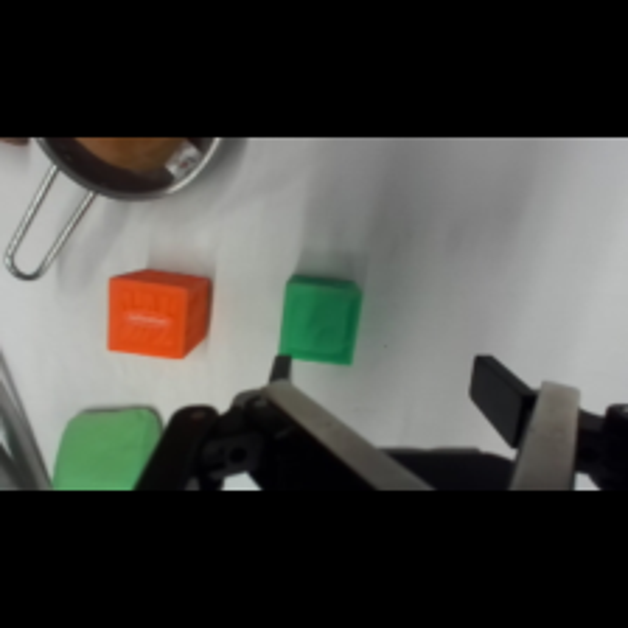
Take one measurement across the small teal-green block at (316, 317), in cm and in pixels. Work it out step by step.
True span ≈ 5.0 cm
Edge pixels: (284, 314), (357, 323)
Span in pixels = √((357 - 284)² + (323 - 314)²) = 74 px
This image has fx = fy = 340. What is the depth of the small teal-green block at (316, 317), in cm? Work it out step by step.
Distance = focal length × true span / span in pixels = 340 × 5.0 / 74 = 23.0 cm
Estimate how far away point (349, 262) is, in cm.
27.6
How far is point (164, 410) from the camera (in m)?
0.305
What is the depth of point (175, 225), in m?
0.270
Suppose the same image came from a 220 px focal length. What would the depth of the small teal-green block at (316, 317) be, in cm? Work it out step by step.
Distance = focal length × true span / span in pixels = 220 × 5.0 / 74 = 14.9 cm
